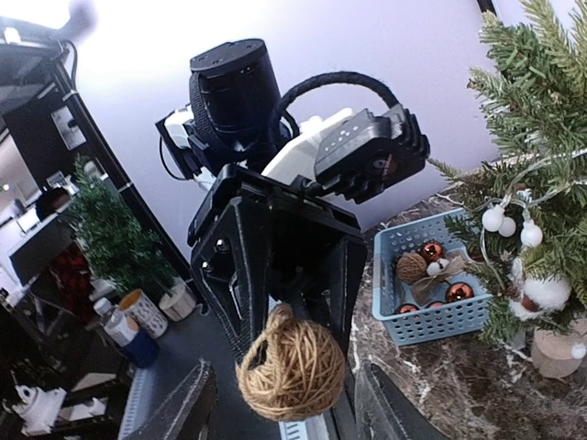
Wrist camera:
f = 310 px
In image coordinates where y increases downward, which object has the smaller y value: the ball or the tree? The tree.
Laying a cloth over one half of the frame, right or left, which half leaves the tree covered? Right.
If the photo is rotated 90 degrees clockwise, which ends up farther right: the ball or the tree? The tree.
In the picture, if the ball slid a little to the left, would the sideways gap between the ball and the tree widen? Yes.
